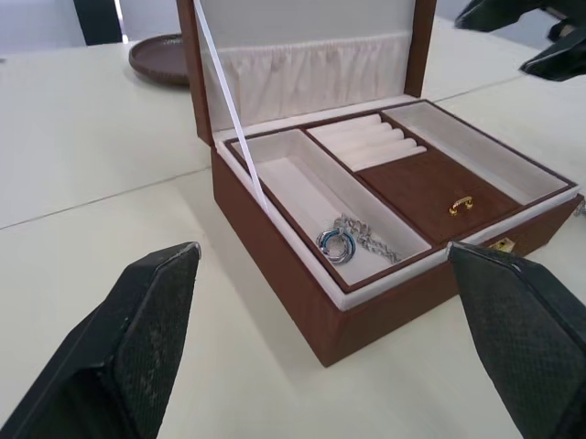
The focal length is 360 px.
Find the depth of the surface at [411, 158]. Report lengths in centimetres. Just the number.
27.0
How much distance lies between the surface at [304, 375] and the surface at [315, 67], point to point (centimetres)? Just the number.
24.4
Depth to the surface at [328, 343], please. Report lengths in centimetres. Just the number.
19.2
